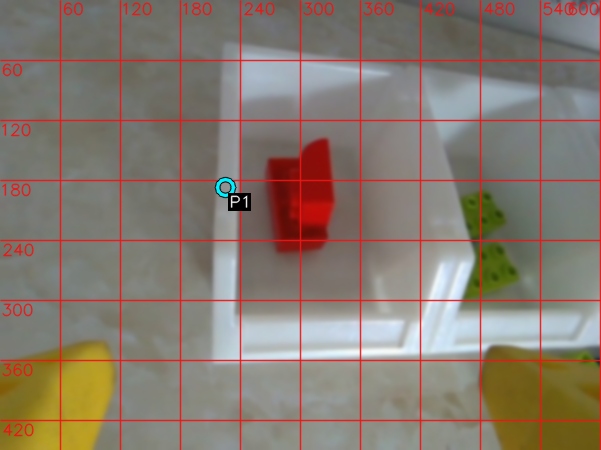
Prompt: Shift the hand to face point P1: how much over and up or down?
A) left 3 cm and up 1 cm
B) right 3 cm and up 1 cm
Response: A) left 3 cm and up 1 cm

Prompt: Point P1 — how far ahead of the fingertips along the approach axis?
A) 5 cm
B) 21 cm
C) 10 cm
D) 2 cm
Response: C) 10 cm

